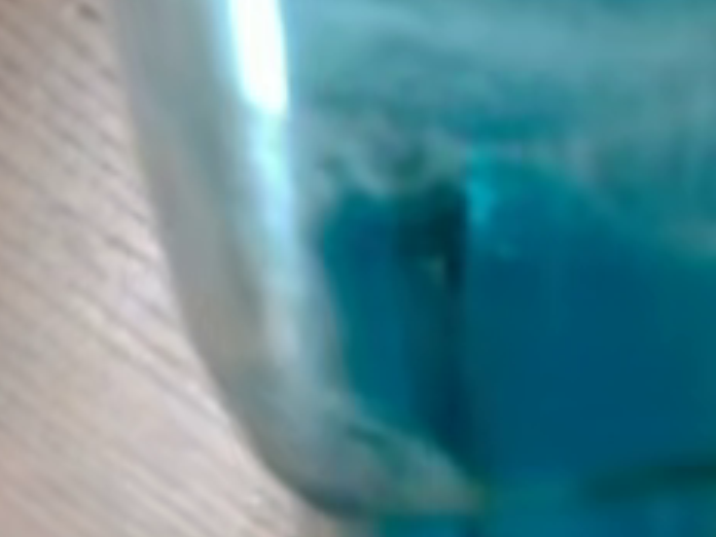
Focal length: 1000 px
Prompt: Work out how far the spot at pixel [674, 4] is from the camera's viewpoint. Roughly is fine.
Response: about 3in

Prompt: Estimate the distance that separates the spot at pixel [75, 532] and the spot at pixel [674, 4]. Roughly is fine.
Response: about 5in

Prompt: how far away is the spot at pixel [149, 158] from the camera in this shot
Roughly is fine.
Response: about 5in

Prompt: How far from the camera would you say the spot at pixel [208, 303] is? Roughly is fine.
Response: about 5in

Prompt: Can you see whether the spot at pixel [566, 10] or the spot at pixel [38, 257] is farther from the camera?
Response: the spot at pixel [38, 257]

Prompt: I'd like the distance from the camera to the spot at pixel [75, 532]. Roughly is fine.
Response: about 6in

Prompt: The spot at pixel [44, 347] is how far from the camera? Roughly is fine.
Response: about 6in

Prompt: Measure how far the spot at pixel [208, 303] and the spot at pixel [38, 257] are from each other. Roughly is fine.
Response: about 1in

